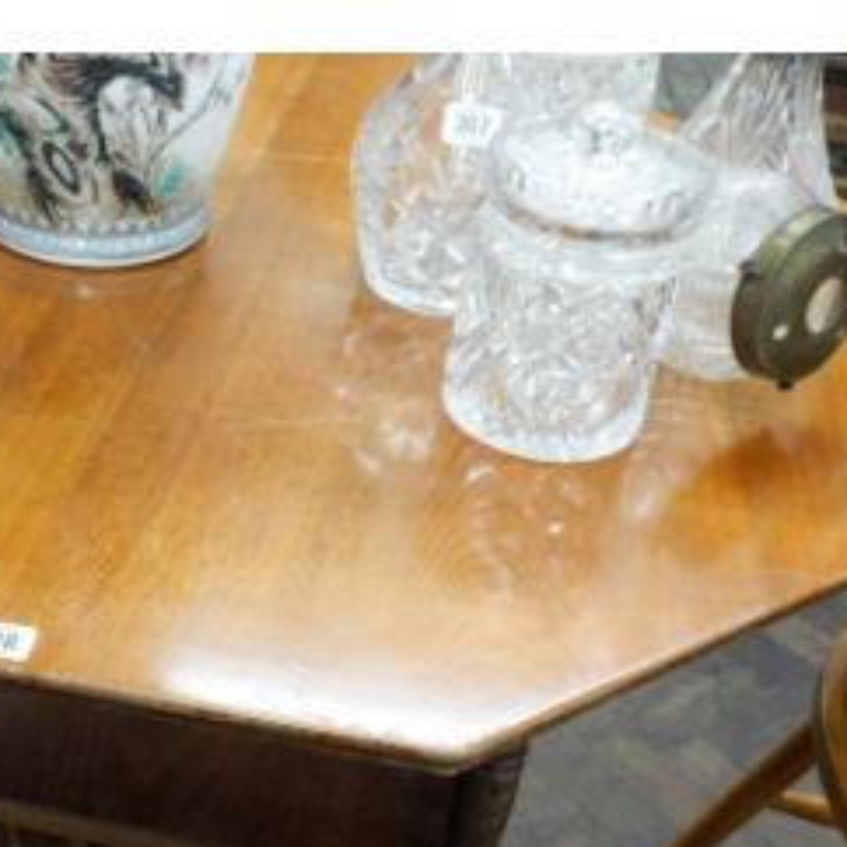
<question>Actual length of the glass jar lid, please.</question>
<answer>13 centimeters.</answer>
